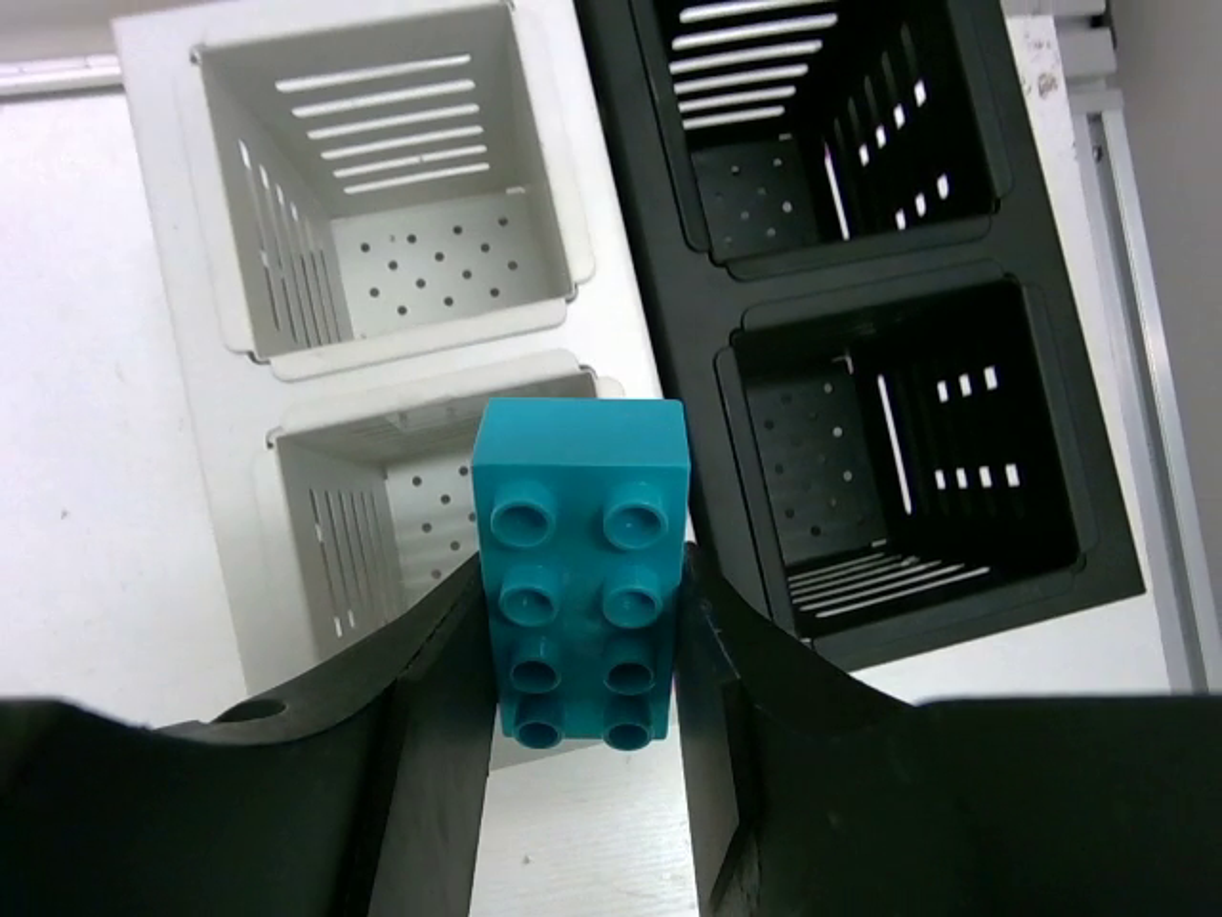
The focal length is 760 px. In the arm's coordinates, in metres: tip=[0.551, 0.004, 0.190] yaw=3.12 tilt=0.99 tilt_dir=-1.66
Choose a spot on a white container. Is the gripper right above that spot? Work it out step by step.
White container: at (384, 182)
Where the gripper would land: (588, 561)
Gap right in the picture ≈ -0.064 m
Gap up in the picture ≈ 0.128 m
Picture right, in the arm's axes = (cos(yaw), sin(yaw)) = (cos(3.12), sin(3.12)) = (-1.000, 0.022)
Picture up, in the arm's axes = (-sin(yaw), cos(yaw)) = (-0.022, -1.000)
Move = gap right · picture right + gap up · picture up = -0.064 · (-1.000, 0.022) + 0.128 · (-0.022, -1.000) = (0.061, -0.129) m
Target = tip + move = (0.551, 0.004) + (0.061, -0.129) = (0.612, -0.125) m
Length of the move = √(0.061² + (-0.129)²) = 0.143 m
Lined up (within 0.02 m)? 0.143 ≥ 0.02, so no
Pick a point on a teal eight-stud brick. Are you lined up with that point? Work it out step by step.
Teal eight-stud brick: at (579, 476)
Where the gripper would land: (588, 561)
Gap right in the picture ≈ -0.003 m
Gap up in the picture ≈ 0.013 m
Picture right, in the arm's axes = (cos(yaw), sin(yaw)) = (cos(3.12), sin(3.12)) = (-1.000, 0.022)
Picture up, in the arm's axes = (-sin(yaw), cos(yaw)) = (-0.022, -1.000)
Move = gap right · picture right + gap up · picture up = -0.003 · (-1.000, 0.022) + 0.013 · (-0.022, -1.000) = (0.003, -0.013) m
Target = tip + move = (0.551, 0.004) + (0.003, -0.013) = (0.554, -0.009) m
Length of the move = √(0.003² + (-0.013)²) = 0.013 m
Lined up (within 0.02 m)? 0.013 < 0.02, so yes
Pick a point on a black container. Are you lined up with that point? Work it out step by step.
Black container: at (854, 281)
Where the gripper would land: (588, 561)
Gap right in the picture ≈ 0.067 m
Gap up in the picture ≈ 0.066 m
Picture right, in the arm's axes = (cos(yaw), sin(yaw)) = (cos(3.12), sin(3.12)) = (-1.000, 0.022)
Picture up, in the arm's axes = (-sin(yaw), cos(yaw)) = (-0.022, -1.000)
Move = gap right · picture right + gap up · picture up = 0.067 · (-1.000, 0.022) + 0.066 · (-0.022, -1.000) = (-0.068, -0.065) m
Target = tip + move = (0.551, 0.004) + (-0.068, -0.065) = (0.483, -0.061) m
Length of the move = √((-0.068)² + (-0.065)²) = 0.094 m
Lined up (within 0.02 m)? 0.094 ≥ 0.02, so no
